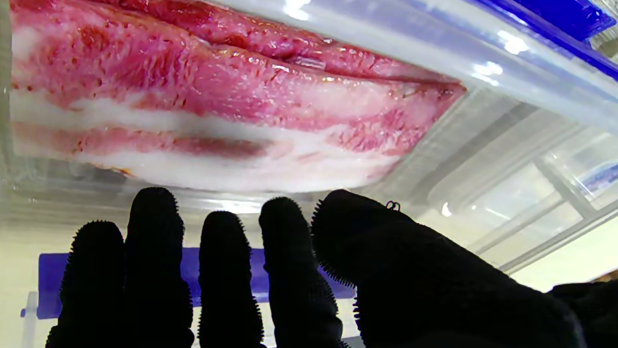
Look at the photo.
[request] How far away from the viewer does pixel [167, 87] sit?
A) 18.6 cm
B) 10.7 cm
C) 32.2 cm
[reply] B
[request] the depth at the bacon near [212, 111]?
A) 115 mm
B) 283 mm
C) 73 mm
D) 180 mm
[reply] A
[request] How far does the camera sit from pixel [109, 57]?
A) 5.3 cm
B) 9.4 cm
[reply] B
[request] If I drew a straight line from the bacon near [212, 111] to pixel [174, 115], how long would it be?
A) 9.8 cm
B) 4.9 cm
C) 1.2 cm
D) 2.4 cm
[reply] C
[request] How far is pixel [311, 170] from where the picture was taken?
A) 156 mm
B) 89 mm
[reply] A
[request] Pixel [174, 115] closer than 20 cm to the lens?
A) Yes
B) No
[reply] A
